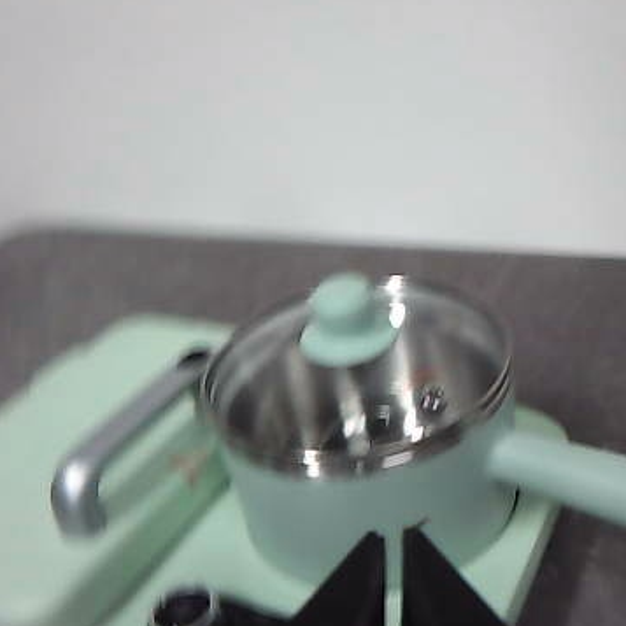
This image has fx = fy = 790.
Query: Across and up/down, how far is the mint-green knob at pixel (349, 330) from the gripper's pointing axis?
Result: 0.8 inches left and 1.9 inches down
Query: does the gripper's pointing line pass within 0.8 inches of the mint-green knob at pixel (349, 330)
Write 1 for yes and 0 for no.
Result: 0
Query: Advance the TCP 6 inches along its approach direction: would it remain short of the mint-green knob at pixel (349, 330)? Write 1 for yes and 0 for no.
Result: 1
